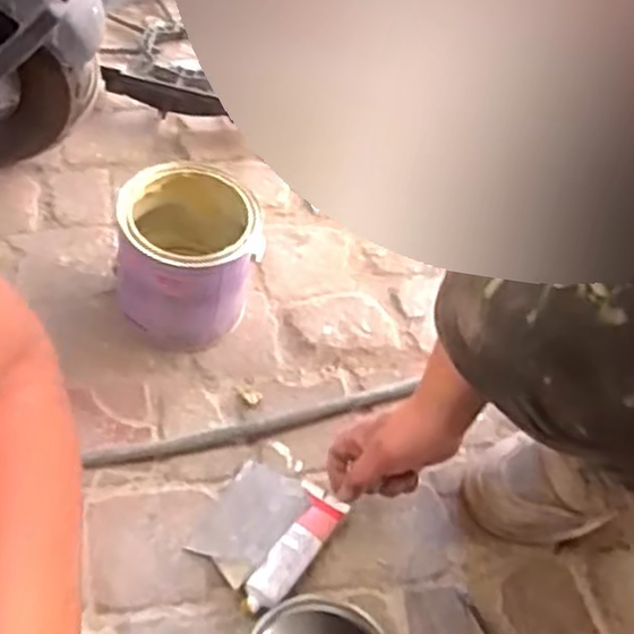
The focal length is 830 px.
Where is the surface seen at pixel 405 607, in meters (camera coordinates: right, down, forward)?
(0.081, 0.281, 0.858)

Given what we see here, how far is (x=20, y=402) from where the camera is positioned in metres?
0.339

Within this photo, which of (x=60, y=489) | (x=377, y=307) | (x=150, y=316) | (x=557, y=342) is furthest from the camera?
(x=377, y=307)

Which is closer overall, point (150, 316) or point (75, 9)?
point (75, 9)

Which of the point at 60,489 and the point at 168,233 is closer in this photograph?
the point at 60,489

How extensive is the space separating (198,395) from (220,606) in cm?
23.5

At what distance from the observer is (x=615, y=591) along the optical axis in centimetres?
90.9

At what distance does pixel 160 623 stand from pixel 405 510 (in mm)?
281

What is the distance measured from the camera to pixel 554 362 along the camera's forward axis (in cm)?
57.4

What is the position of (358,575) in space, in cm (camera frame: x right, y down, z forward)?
(3.7, 25.6, 86.8)

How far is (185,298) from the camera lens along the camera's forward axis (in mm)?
953

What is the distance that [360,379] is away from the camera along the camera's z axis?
39.45 inches

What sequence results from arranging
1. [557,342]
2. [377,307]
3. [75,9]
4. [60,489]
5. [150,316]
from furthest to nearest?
[377,307] → [150,316] → [75,9] → [557,342] → [60,489]

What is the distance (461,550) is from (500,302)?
0.409 meters

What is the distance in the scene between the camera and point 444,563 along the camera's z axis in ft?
2.925

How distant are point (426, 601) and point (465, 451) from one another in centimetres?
17.7

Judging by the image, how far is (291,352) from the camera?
1.016m

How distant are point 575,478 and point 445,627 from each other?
0.196 metres

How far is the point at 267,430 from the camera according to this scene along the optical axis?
3.067 ft

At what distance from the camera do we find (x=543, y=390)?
59.0 centimetres

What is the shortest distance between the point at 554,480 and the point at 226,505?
32.8 cm

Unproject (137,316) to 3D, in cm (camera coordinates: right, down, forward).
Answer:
(-21.3, -0.1, 96.5)

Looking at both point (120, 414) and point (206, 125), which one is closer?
point (120, 414)
